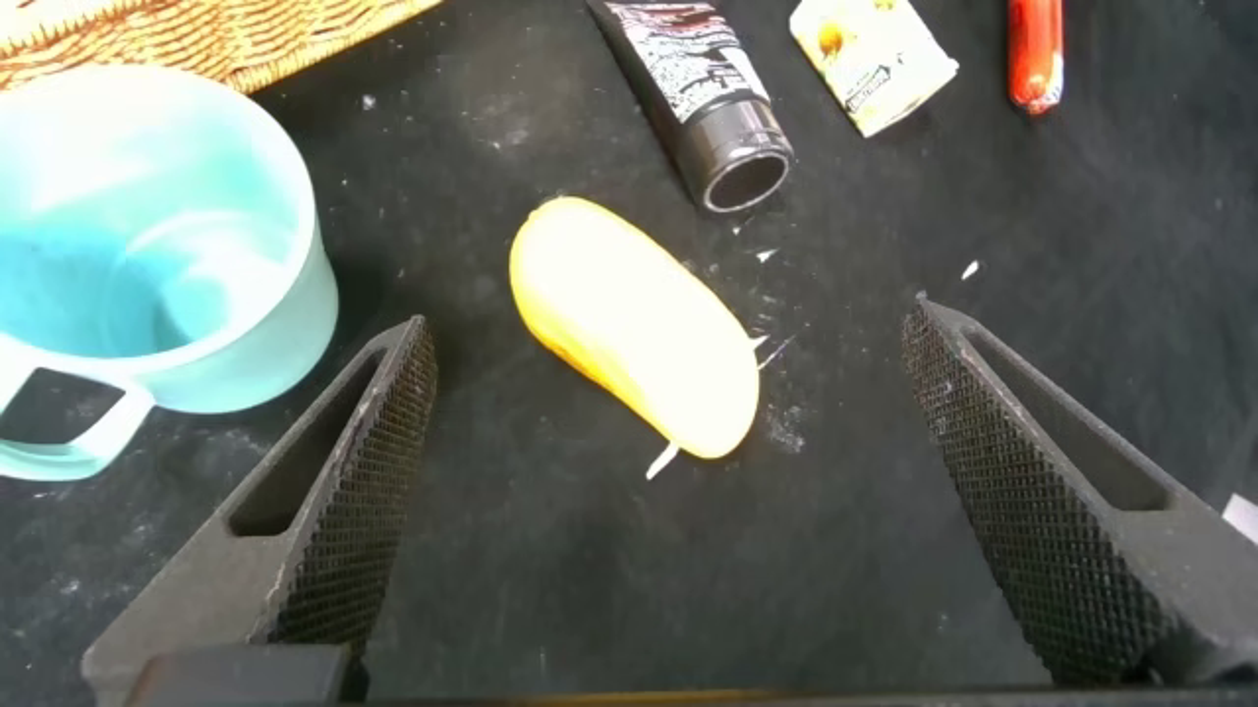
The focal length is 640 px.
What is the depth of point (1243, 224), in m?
0.43
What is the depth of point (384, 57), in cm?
28.1
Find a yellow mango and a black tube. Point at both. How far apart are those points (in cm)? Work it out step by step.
Yellow mango: at (618, 307), depth ~ 23.4 cm
Black tube: at (679, 52), depth ~ 29.4 cm
Difference in the image plane ~ 12.6 cm
Depth difference = 29.4 - 23.4 = 6.0 cm
Total distance = sqrt(difference in the image plane**2 + depth difference**2) = sqrt(12.6**2 + 6.0**2) = 14.0 cm
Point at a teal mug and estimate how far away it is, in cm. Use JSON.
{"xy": [168, 285], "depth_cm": 23.0}
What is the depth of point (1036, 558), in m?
0.08
